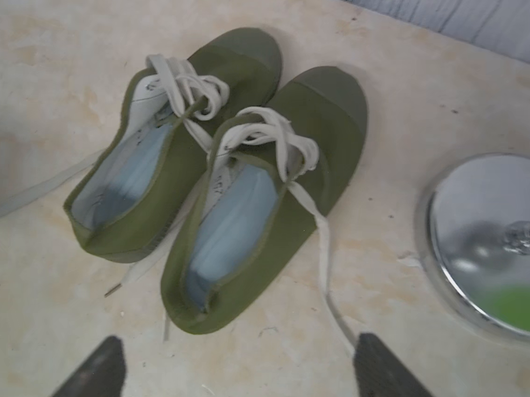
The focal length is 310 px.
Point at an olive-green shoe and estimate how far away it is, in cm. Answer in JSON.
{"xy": [183, 95], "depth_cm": 25.6}
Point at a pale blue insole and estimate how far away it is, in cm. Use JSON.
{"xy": [233, 225], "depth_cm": 28.5}
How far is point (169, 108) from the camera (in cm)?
28.4
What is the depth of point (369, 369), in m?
0.086
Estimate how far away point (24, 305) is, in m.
0.300
